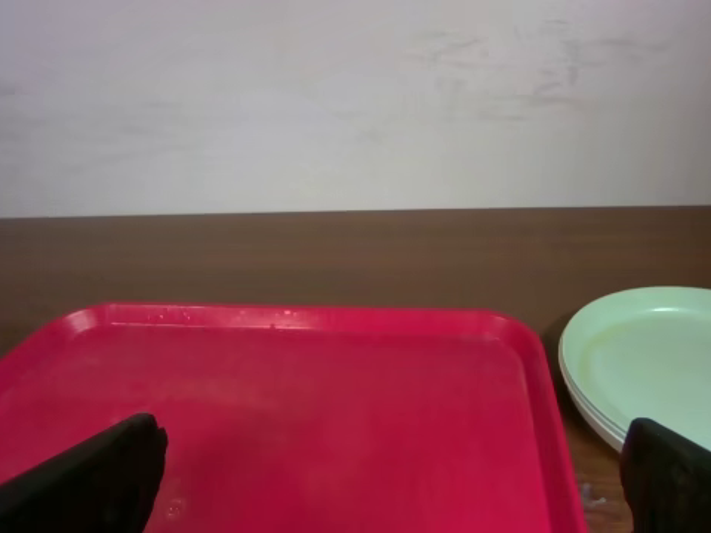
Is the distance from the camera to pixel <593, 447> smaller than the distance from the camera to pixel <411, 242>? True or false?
true
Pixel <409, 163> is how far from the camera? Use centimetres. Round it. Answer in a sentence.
The z-distance from the camera to pixel <409, 163> is 59 cm.
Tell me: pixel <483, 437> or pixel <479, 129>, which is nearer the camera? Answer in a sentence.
Looking at pixel <483, 437> and pixel <479, 129>, the camera sits closer to pixel <483, 437>.
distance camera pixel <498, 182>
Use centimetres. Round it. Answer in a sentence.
From where the picture was taken, pixel <498, 182> is about 58 cm away.
